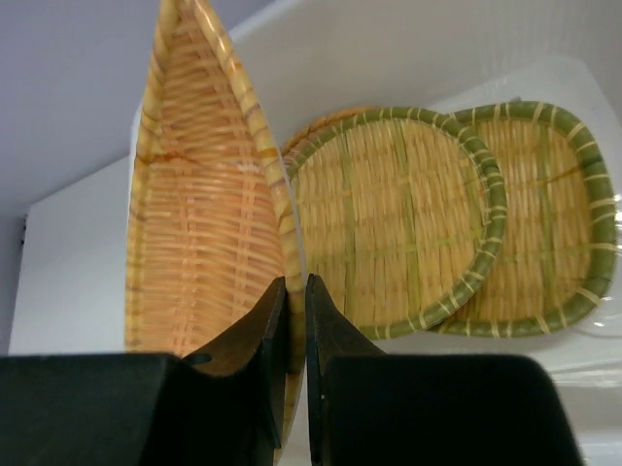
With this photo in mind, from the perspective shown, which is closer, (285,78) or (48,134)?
(285,78)

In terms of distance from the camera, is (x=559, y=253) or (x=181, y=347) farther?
(x=559, y=253)

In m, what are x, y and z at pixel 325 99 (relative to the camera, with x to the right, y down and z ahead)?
(0.010, -0.118, 0.330)

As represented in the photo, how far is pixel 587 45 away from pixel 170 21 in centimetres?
28.8

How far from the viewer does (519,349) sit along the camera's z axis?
0.265 m

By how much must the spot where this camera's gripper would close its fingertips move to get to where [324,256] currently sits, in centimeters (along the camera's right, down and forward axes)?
(1.3, -0.4, 13.2)

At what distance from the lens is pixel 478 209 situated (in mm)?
249

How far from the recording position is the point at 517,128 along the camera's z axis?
0.271 meters

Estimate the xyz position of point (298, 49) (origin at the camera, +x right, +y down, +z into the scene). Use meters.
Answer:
(-0.010, -0.137, 0.280)

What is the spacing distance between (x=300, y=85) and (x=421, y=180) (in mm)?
128

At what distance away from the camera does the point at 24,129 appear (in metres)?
0.520

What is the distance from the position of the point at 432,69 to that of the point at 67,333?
0.585 metres

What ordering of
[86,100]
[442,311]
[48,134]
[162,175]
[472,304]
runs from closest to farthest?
[162,175], [442,311], [472,304], [86,100], [48,134]

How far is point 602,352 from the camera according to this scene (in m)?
0.249

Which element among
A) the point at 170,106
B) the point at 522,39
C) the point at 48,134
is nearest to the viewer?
the point at 170,106

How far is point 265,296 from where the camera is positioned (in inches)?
4.76

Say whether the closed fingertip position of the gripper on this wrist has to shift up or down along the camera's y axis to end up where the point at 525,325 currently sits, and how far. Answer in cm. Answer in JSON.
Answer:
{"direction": "down", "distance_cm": 3.5}

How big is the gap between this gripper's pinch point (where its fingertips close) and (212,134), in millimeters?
78

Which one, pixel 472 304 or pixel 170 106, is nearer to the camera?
pixel 170 106

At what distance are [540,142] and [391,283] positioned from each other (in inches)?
5.64

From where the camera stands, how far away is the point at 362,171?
285 millimetres

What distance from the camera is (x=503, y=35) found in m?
0.287

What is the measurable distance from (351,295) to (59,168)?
0.576m

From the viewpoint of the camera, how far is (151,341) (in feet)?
0.649

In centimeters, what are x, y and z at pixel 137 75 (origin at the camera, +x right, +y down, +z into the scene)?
(-21.1, -19.3, 45.8)

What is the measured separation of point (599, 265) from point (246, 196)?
8.11 inches

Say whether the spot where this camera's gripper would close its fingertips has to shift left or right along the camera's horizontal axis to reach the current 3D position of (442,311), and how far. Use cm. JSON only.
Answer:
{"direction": "right", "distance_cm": 8.5}
